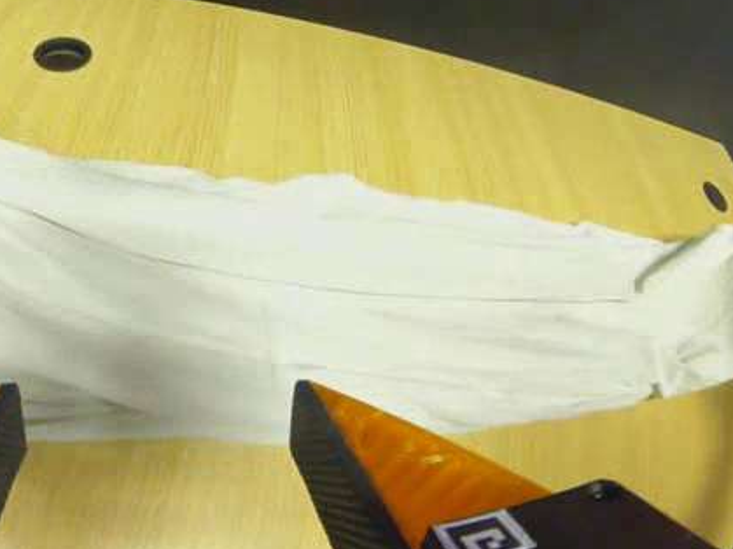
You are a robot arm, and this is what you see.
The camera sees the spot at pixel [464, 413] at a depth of 37 centimetres.
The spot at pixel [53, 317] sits 29 centimetres from the camera.
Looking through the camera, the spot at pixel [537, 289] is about 46 centimetres away.
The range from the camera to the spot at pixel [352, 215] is 42 centimetres.
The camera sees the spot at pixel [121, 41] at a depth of 45 centimetres.
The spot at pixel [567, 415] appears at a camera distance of 41 centimetres.
